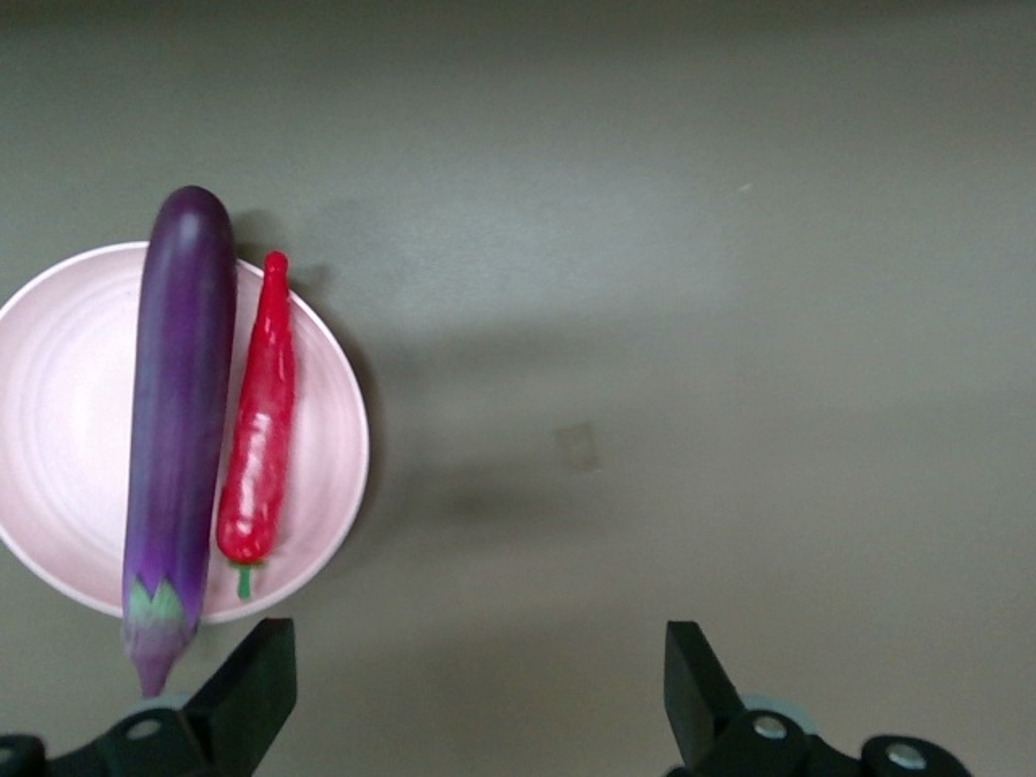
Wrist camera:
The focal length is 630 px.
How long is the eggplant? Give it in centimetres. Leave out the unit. 24.7
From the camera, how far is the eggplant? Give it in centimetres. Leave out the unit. 29.0
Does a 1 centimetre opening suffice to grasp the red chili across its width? no
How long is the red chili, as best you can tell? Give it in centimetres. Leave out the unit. 14.4
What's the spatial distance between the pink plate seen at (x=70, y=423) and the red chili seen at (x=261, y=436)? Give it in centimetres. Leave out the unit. 11.1
